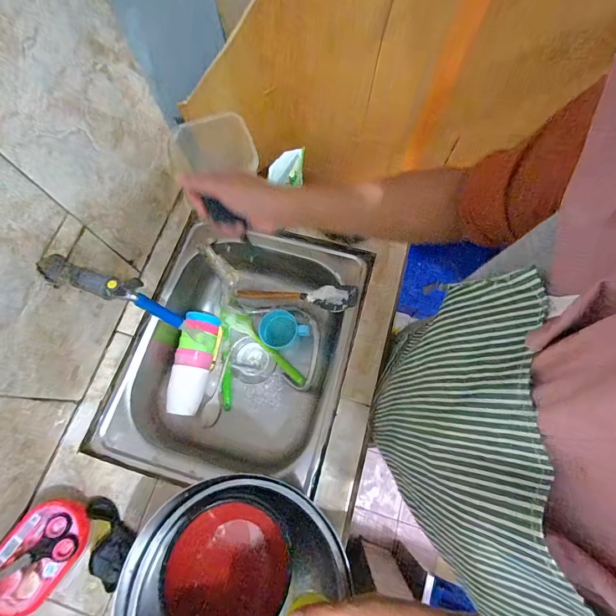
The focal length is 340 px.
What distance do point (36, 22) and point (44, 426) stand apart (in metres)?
0.524

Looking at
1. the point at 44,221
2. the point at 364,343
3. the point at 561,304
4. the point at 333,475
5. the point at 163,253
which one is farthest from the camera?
the point at 163,253

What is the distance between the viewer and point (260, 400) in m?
0.741

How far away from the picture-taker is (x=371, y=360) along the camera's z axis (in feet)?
1.962

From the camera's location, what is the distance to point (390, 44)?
547mm

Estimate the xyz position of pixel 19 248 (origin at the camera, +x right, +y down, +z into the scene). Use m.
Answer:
(-0.349, -0.072, 0.409)

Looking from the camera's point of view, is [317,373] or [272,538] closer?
[272,538]

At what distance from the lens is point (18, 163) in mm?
379

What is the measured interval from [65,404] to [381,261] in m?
0.596

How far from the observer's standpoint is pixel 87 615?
1.634 ft

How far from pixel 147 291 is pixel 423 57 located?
2.172 feet

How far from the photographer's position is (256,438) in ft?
2.299

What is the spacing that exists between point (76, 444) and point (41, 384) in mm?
137

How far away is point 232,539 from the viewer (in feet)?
1.457

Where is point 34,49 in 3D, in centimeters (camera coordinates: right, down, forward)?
(-29.2, -27.6, 36.0)

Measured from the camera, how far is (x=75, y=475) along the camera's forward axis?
553 mm

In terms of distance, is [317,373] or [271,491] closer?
[271,491]

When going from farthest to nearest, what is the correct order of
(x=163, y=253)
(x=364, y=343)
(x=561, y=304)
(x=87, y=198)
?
(x=163, y=253) → (x=364, y=343) → (x=87, y=198) → (x=561, y=304)

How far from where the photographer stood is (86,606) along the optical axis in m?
0.503

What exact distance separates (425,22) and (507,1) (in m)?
0.136

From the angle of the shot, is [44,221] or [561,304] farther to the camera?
[44,221]

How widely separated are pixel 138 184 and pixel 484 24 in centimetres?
64.5

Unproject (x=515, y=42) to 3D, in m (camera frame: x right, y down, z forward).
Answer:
(0.372, -0.475, 0.605)
